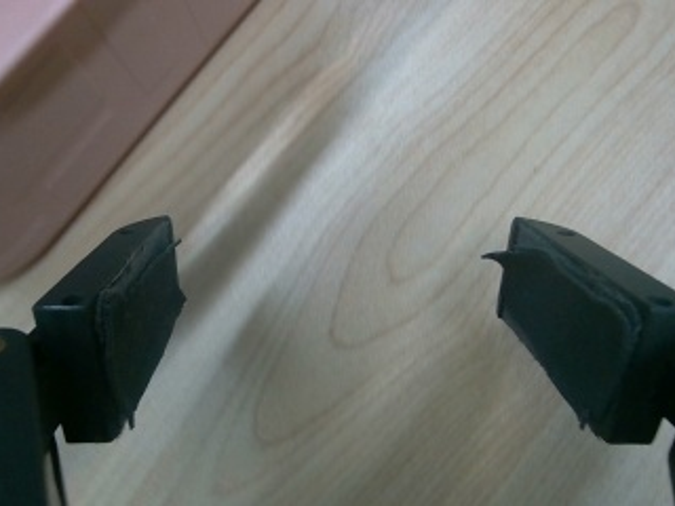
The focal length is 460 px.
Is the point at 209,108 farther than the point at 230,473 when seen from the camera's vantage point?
Yes

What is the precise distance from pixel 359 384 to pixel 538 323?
0.154ft

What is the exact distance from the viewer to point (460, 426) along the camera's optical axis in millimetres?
113

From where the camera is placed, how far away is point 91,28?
10.1 cm

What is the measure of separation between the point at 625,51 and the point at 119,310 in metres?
0.150

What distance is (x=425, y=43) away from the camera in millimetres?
143

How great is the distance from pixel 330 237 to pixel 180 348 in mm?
52

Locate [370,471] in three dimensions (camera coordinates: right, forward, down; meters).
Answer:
(0.008, 0.112, 0.053)

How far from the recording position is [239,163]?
13.7cm

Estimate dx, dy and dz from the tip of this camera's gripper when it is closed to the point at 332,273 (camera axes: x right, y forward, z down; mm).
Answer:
(-4, 14, 3)

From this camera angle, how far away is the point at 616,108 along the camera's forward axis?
13.2 cm

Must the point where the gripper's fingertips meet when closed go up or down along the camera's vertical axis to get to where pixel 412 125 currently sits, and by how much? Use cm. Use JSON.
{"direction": "up", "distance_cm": 3.9}

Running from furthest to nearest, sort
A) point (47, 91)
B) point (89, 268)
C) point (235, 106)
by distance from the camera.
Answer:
point (235, 106), point (47, 91), point (89, 268)

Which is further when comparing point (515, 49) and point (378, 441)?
point (515, 49)

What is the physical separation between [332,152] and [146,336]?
0.076 meters

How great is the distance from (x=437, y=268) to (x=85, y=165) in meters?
0.101

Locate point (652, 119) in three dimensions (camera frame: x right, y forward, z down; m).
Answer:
(0.086, 0.130, -0.037)

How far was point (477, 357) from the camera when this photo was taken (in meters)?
0.117

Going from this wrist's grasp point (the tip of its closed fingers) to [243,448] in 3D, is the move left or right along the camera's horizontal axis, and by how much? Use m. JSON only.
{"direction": "left", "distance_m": 0.026}

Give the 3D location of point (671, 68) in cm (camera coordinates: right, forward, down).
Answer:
(9.3, 13.4, -5.2)

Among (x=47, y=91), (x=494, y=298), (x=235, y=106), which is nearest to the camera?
(x=47, y=91)

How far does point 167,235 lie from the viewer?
0.098m

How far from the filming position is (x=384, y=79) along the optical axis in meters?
0.141

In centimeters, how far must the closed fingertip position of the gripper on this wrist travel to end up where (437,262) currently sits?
2.7

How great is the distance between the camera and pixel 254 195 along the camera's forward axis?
134 mm

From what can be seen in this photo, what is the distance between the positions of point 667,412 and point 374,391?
0.203ft

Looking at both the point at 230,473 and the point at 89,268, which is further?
the point at 230,473
